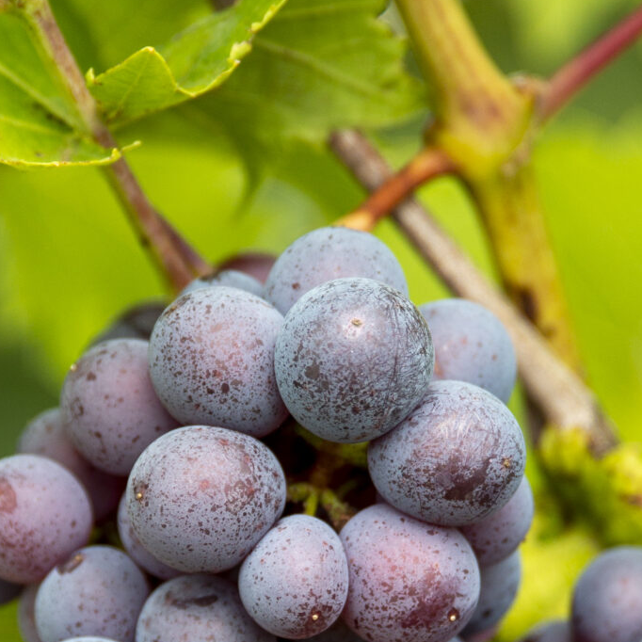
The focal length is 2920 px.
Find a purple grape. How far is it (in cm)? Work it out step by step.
Location: (352, 360)
Endpoints: (330, 441), (374, 280)
Apparent size = √((374 - 330)² + (441 - 280)²) = 167 px
Physical size ≈ 1.5 cm
Distance = focal length × physical size / apparent size = 2920 × 1.5 / 167 = 26.2 cm
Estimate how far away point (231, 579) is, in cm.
28.0
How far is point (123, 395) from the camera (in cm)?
28.0
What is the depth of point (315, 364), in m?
0.27
